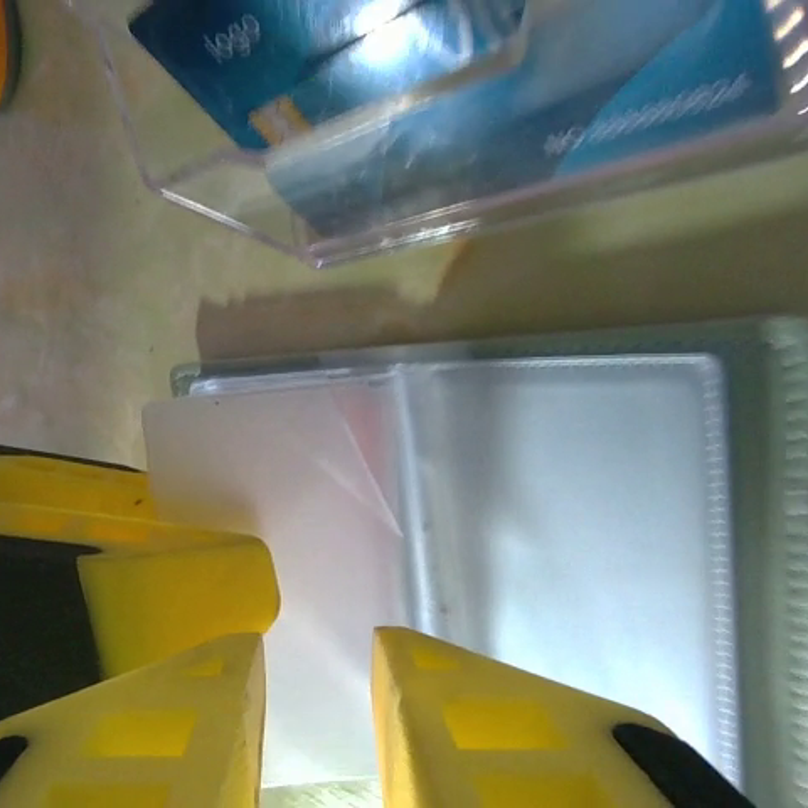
With a tolerance of 40mm, is the gripper pointed at the plastic case at pixel (x=573, y=101)?
A) No B) Yes
A
From the fingertips, how far forward (along the gripper axis) is the plastic case at pixel (x=573, y=101)?
A) 73mm B) 38mm
B
